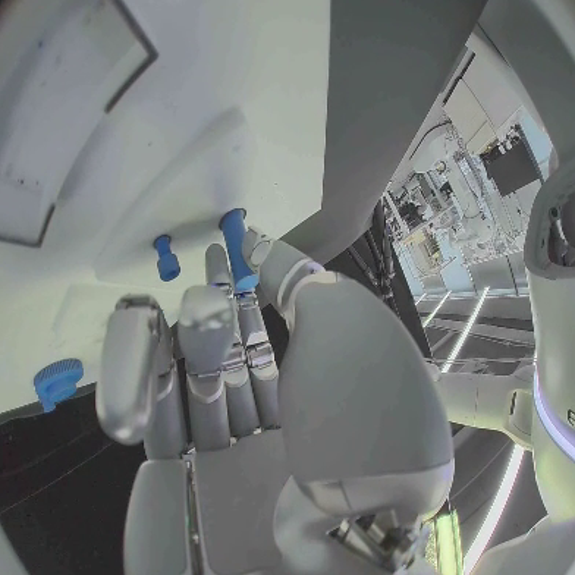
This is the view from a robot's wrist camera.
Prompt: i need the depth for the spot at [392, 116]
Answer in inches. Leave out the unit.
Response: 5.6

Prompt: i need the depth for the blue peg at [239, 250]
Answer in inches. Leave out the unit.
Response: 4.9

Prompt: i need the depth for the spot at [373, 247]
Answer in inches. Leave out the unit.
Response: 26.8

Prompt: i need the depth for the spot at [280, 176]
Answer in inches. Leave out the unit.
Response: 5.4

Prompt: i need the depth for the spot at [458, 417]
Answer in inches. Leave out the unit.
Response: 10.5

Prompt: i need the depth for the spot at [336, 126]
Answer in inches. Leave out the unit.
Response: 4.8

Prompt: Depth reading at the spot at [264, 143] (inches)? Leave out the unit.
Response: 4.0

